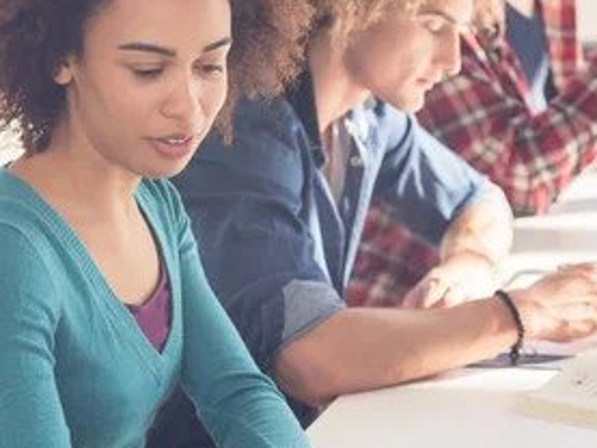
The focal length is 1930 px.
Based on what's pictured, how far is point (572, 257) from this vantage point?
2.80 metres

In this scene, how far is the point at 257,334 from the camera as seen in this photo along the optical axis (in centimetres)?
212

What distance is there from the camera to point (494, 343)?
2173mm

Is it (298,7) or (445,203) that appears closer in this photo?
(298,7)

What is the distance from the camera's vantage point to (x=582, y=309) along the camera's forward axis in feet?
7.45

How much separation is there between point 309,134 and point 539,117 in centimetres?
92

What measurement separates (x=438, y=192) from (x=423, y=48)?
54 centimetres

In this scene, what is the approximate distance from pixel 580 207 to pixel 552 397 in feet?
3.92

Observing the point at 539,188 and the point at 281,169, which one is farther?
the point at 539,188

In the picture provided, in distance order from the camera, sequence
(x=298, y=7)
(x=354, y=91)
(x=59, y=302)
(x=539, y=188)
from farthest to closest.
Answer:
(x=539, y=188), (x=354, y=91), (x=298, y=7), (x=59, y=302)

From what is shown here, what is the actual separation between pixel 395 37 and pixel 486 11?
194mm

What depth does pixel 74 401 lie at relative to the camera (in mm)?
1718

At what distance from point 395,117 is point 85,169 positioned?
3.39 ft

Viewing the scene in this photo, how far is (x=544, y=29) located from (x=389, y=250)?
92 cm

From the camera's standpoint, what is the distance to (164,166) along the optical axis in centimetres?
177

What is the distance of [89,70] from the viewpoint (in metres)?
1.75

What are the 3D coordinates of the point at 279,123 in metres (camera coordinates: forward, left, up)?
(2.27, 0.02, 0.12)

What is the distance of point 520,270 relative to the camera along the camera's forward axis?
2.71 m

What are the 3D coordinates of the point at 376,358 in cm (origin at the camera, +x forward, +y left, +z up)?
(209, -8, -15)

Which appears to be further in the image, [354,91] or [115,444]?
[354,91]

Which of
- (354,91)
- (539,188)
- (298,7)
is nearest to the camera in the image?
(298,7)

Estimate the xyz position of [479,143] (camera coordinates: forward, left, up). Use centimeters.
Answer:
(313, -29, 13)

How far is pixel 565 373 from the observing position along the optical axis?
82.7 inches
